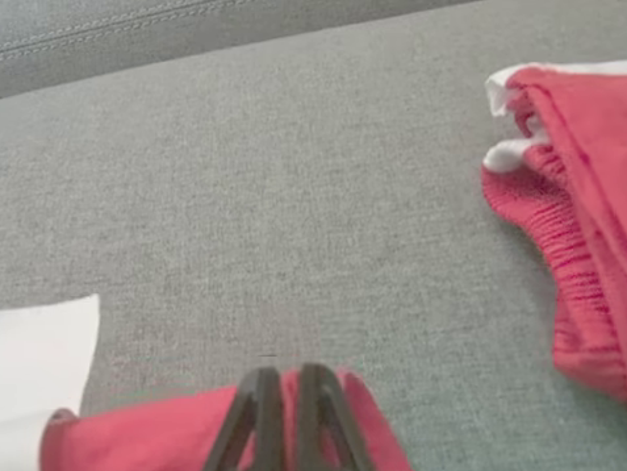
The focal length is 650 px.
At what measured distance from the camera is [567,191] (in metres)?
0.17

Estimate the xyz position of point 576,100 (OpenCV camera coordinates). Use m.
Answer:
(0.066, -0.033, 0.174)

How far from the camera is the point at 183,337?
184mm

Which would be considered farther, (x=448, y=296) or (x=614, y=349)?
(x=448, y=296)

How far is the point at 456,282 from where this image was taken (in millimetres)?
188

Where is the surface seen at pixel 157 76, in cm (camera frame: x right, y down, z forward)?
(-7.5, -7.4, 32.0)

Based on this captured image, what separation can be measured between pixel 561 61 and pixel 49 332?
0.712ft

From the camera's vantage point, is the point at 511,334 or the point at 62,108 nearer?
the point at 511,334

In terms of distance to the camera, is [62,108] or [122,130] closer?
[122,130]

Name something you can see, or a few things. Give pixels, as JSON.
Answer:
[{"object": "white tag", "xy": [11, 428]}]

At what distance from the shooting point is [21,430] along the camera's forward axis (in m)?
0.10

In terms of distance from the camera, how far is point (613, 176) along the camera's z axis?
0.489 feet

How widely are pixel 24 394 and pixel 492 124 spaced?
17.9cm

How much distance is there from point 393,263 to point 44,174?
0.15 metres

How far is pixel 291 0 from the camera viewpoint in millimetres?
447

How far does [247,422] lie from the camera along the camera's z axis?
8.8 cm

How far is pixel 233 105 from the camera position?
0.911 ft

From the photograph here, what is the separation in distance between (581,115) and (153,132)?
6.53 inches
